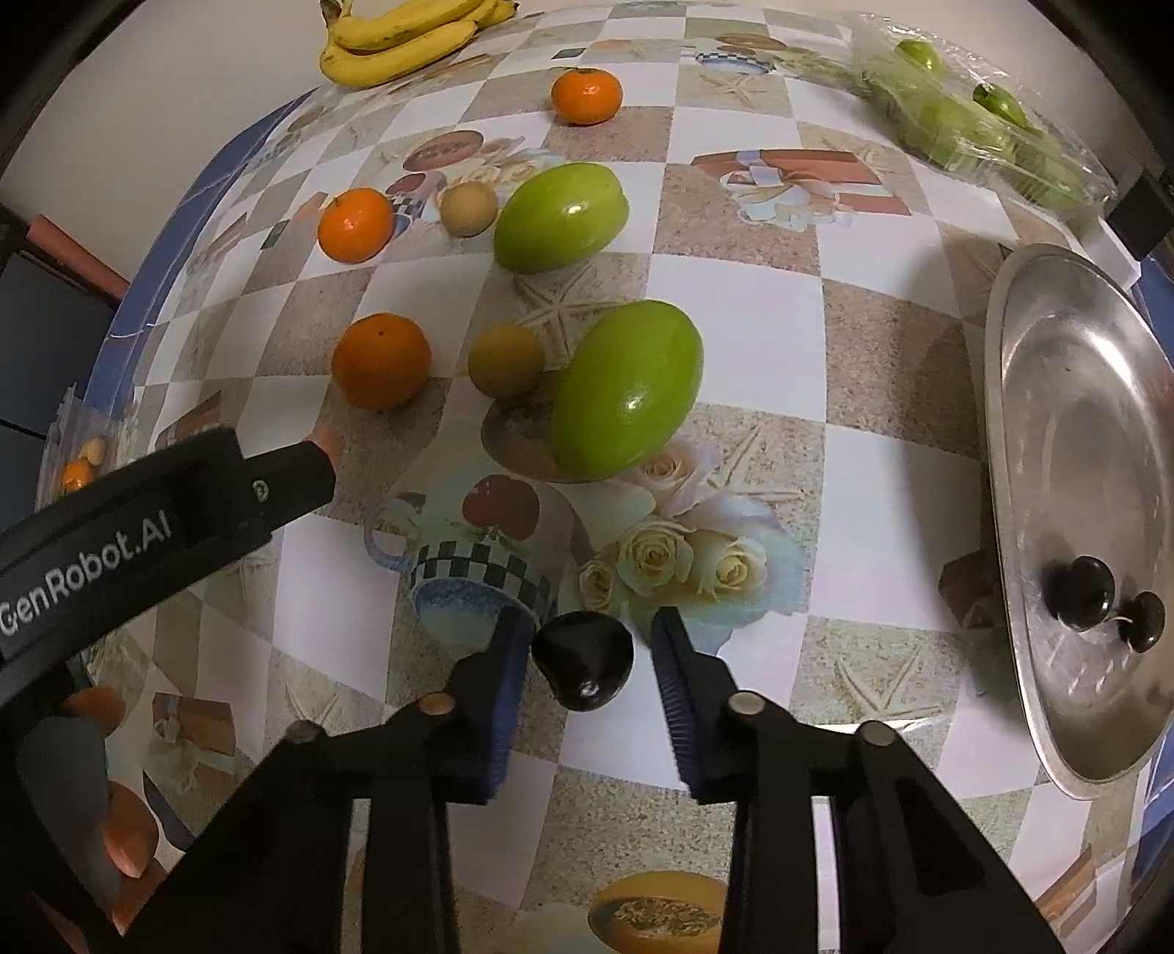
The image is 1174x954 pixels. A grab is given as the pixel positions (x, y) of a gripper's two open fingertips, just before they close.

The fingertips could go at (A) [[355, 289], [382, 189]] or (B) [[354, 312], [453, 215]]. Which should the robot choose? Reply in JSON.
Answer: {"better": "A", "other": "misses"}

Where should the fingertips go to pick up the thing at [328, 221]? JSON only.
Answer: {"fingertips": [[319, 278], [412, 197]]}

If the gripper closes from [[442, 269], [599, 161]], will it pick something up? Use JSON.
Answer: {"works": false, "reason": "slips"}

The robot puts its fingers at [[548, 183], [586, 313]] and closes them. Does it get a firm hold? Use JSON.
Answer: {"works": true}

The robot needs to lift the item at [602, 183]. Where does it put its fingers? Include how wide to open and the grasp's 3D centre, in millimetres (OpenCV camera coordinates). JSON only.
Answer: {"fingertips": [[479, 303], [644, 184]], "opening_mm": 85, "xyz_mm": [-7, -102, 150]}

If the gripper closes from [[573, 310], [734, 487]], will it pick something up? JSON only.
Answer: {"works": true}

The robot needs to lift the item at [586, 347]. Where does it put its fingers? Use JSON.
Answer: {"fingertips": [[552, 377], [722, 442]]}

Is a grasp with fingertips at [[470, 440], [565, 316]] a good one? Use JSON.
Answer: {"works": true}

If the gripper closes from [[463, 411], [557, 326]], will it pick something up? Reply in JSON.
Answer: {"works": true}

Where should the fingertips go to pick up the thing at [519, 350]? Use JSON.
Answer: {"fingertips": [[445, 432], [585, 316]]}

